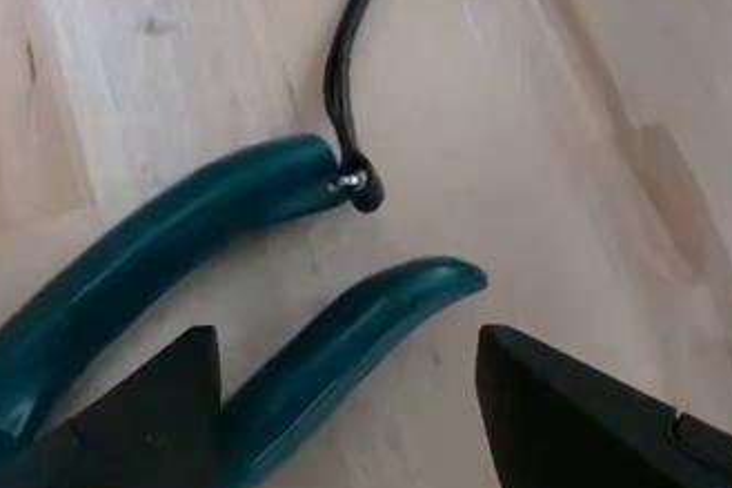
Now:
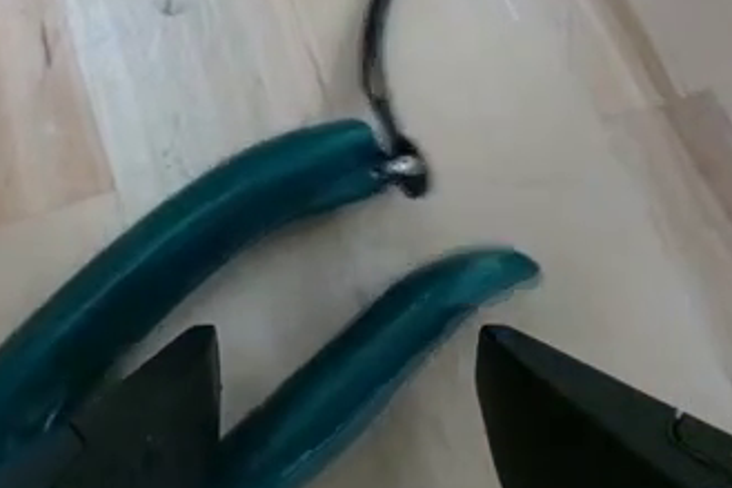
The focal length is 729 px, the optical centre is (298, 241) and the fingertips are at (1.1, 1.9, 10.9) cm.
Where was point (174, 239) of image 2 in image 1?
[148, 245]
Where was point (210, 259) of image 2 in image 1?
[180, 265]
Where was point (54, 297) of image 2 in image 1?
[32, 302]
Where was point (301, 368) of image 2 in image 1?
[260, 371]
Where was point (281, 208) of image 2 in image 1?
[246, 217]
